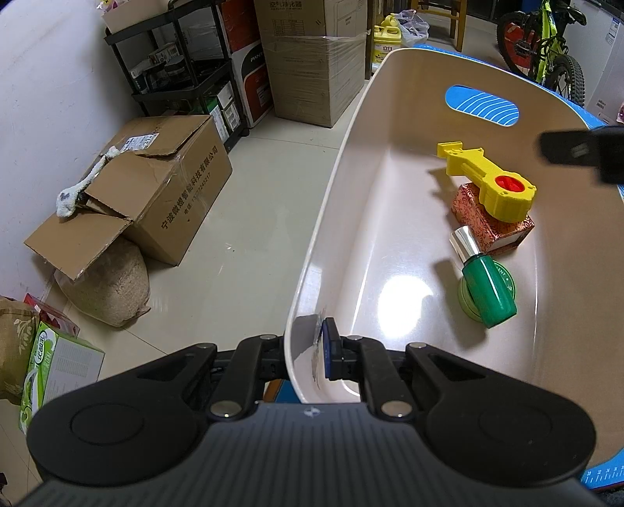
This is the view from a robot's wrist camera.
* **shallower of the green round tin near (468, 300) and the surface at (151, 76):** green round tin near (468, 300)
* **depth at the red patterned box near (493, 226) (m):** 0.21
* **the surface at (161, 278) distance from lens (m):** 0.77
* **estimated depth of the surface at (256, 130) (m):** 1.04
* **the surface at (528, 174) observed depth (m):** 0.25
